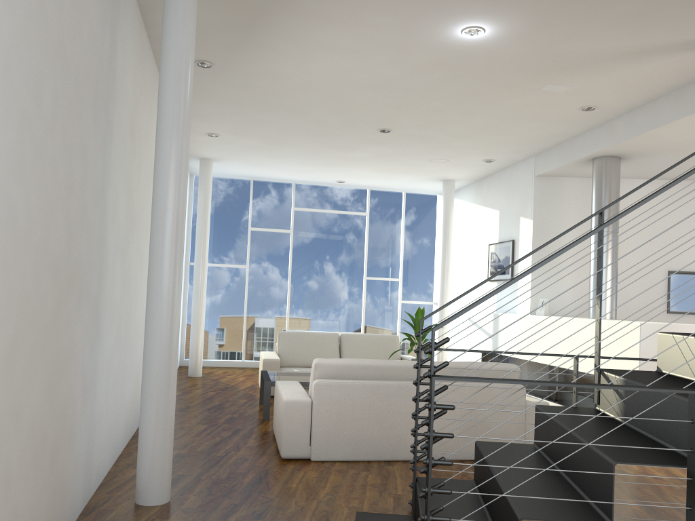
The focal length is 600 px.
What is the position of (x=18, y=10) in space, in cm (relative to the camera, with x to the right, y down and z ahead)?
(-80, -65, 147)

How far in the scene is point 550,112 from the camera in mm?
4596

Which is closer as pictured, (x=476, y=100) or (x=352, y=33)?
(x=352, y=33)

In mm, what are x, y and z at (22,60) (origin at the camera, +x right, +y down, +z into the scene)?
(-816, -541, 1509)

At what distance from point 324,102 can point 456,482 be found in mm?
3084

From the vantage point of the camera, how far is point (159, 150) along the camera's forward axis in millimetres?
2611

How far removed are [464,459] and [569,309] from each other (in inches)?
111

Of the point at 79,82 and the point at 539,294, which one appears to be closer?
the point at 79,82

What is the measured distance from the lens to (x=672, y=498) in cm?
297

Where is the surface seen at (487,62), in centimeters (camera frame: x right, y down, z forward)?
(86, -131, 370)

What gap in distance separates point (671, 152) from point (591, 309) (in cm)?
140

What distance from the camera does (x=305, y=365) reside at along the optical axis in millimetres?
5975

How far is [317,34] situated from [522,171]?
11.0 ft

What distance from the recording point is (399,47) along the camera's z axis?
3533 millimetres

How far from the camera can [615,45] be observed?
339cm

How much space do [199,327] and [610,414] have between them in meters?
4.99

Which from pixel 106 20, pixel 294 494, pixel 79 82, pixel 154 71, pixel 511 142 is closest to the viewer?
pixel 79 82

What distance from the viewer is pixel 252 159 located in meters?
6.57

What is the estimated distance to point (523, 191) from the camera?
6082 mm

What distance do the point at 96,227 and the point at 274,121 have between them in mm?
2959

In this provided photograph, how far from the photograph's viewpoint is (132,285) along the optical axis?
3.43 metres

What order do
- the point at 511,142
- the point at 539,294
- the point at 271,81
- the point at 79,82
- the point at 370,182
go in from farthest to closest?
the point at 370,182
the point at 539,294
the point at 511,142
the point at 271,81
the point at 79,82

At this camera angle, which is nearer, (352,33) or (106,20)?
(106,20)
